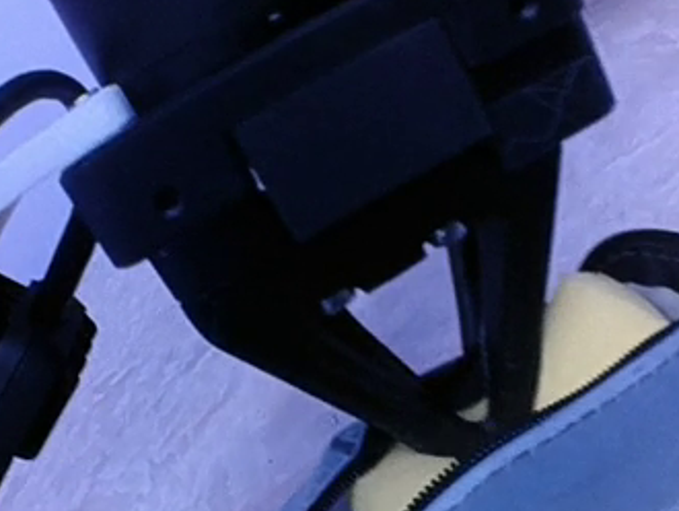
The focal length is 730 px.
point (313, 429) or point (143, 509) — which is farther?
point (143, 509)

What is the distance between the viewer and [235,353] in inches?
4.56

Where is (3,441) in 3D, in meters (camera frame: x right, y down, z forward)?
(-0.060, 0.031, 0.116)

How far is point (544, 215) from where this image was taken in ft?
0.393

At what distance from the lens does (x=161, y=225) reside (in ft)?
0.264

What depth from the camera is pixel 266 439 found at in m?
0.315

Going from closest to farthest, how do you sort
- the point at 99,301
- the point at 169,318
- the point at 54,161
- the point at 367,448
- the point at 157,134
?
the point at 157,134, the point at 54,161, the point at 367,448, the point at 169,318, the point at 99,301

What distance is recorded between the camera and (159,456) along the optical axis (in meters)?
0.366

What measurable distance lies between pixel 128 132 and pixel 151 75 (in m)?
0.024

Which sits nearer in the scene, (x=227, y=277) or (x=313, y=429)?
(x=227, y=277)

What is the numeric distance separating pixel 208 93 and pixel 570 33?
0.149ft

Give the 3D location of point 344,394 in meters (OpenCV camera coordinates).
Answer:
(0.001, 0.024, 0.127)

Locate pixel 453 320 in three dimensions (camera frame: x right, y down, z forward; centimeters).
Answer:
(4.5, 2.6, 28.5)

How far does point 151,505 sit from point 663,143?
0.957 feet

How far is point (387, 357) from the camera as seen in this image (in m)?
0.132

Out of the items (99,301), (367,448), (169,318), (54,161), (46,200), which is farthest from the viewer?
(46,200)

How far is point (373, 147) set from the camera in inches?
3.16

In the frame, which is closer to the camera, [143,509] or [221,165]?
[221,165]

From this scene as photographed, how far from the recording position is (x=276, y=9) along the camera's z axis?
95 millimetres

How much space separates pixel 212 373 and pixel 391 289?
11.7cm

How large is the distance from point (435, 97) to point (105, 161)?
0.121 feet

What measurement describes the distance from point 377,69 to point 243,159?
0.018 metres

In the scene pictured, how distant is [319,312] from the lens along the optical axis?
0.117 metres
